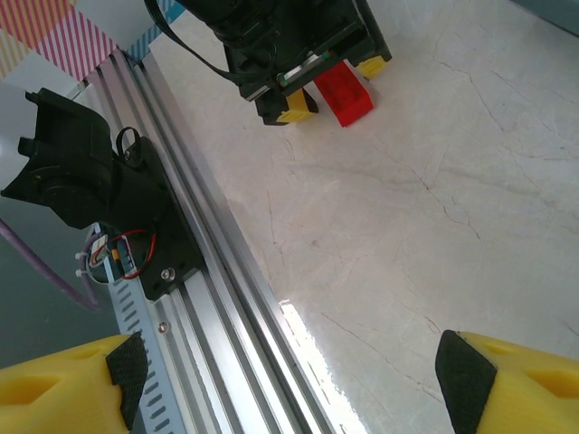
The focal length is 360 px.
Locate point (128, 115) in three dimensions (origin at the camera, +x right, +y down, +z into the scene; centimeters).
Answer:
(-20.9, -13.8, 47.2)

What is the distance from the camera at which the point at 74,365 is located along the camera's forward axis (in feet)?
0.24

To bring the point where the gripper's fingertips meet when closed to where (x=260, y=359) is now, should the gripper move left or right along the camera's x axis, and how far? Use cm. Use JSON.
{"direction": "left", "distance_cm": 2.2}

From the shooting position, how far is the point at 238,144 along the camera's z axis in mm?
369

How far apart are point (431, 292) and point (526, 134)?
0.433 ft

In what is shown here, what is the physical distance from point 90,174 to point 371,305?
0.24 meters

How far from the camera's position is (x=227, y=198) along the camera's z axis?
1.158ft

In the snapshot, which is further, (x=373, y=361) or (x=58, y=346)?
(x=58, y=346)

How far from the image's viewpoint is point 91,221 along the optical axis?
1.008 ft

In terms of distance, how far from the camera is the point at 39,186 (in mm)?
260

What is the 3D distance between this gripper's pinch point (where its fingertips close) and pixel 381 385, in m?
0.18

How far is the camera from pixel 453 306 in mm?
237

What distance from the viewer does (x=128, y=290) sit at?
0.37 m

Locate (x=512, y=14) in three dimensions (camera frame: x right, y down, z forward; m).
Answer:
(0.183, -0.165, 0.284)

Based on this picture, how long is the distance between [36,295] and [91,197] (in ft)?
0.73

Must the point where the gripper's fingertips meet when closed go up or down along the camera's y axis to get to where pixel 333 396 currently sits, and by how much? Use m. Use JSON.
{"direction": "down", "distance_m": 0.092}

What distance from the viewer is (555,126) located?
0.24 meters

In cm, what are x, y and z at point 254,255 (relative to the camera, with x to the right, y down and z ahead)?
(-2.7, 3.3, 31.8)

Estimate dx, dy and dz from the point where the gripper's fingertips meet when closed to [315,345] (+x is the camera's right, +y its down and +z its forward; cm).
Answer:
(2.1, 6.2, 17.7)

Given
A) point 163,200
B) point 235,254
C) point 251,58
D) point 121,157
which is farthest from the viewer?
point 121,157

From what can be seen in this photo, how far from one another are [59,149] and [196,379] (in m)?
0.21

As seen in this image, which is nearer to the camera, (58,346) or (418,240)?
(418,240)

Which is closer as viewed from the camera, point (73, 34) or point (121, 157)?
point (121, 157)

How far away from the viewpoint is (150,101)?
0.47 metres

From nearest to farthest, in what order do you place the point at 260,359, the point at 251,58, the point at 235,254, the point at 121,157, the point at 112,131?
the point at 251,58 → the point at 260,359 → the point at 235,254 → the point at 121,157 → the point at 112,131

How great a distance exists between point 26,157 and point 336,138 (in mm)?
240

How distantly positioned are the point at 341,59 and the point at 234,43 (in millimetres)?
72
